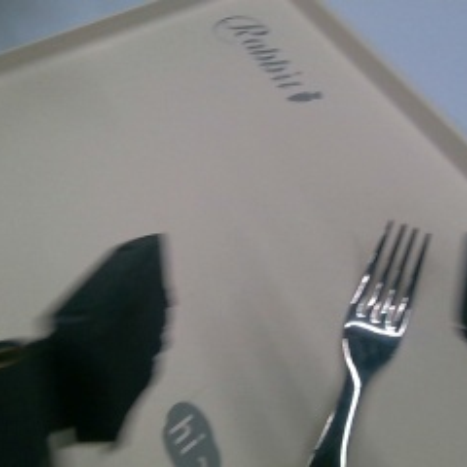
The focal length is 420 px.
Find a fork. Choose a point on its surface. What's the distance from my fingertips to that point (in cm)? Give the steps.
Where the fingertips would meet: pixel (309, 258), depth ≈ 11.2 cm
Fork: pixel (378, 316), depth ≈ 18.5 cm
Ahead = object depth - fingertip depth = 18.5 - 11.2 = 7.3 cm
Right of the fingertips ≈ 3.6 cm
Down from the fingertips ≈ 3.0 cm
Distance = √(ahead² + right² + down²) = √(7.3² + 3.6² + 3.0²) = 8.7 cm
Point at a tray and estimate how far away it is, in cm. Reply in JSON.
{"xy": [205, 121], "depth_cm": 24.7}
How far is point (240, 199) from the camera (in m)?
0.22
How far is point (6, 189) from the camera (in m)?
0.23
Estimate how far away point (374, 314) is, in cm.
18.6
